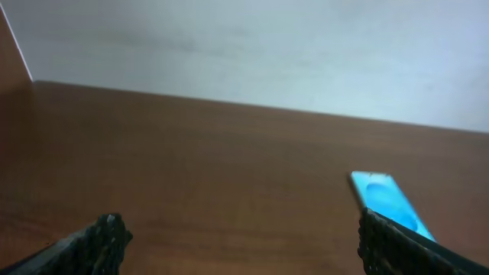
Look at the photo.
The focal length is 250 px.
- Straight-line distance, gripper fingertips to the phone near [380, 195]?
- ~34 centimeters
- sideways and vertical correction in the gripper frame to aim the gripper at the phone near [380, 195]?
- 20 centimeters right and 17 centimeters down
